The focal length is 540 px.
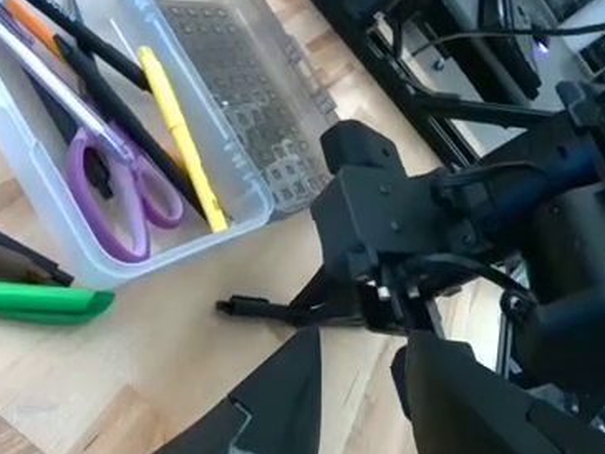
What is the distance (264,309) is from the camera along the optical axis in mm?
341

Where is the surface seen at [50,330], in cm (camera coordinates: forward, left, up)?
(25.3, 11.9, -4.9)

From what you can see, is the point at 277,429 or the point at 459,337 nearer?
the point at 277,429

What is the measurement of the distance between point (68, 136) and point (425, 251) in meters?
0.205

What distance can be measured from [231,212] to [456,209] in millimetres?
162

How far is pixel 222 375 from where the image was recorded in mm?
307

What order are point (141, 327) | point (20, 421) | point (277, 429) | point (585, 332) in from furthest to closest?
point (141, 327) → point (20, 421) → point (585, 332) → point (277, 429)

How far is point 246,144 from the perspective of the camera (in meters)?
0.429

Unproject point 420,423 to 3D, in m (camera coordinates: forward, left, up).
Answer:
(0.091, -0.021, -0.034)

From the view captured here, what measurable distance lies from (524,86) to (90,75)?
90.0 centimetres

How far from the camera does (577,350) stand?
0.662ft

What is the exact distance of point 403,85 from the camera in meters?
0.680

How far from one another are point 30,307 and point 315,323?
0.630 ft

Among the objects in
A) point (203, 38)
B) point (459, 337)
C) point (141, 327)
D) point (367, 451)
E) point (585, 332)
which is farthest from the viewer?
point (459, 337)

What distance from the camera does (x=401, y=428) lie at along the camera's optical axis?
1.293ft

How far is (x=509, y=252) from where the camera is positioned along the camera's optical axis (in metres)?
0.250

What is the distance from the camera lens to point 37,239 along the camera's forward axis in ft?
0.894

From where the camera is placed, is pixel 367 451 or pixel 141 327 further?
pixel 367 451

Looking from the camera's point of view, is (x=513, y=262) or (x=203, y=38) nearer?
(x=513, y=262)

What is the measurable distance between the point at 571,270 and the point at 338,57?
1.592 ft

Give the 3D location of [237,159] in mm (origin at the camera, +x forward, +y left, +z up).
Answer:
(368, 43, 45)

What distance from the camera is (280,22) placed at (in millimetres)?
575

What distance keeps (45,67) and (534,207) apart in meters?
0.263
